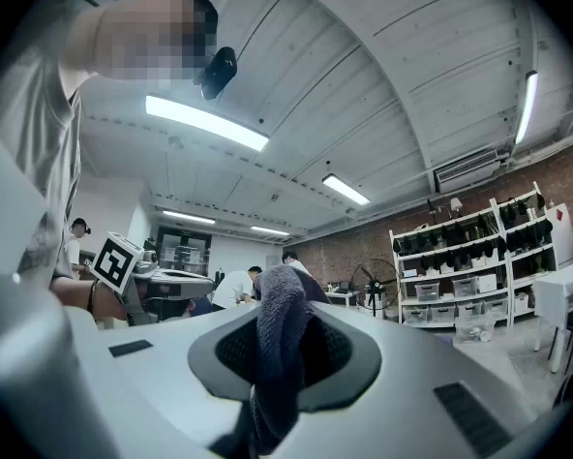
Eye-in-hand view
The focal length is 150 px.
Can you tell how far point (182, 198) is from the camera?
Looks like 310.2 centimeters.
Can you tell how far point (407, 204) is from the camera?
Looks like 274.9 centimeters.
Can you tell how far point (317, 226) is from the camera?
Looks like 508.0 centimeters.
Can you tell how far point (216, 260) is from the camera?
Looks like 504.9 centimeters.
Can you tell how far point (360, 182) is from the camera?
Looks like 261.3 centimeters.
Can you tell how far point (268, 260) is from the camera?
Looks like 608.9 centimeters.
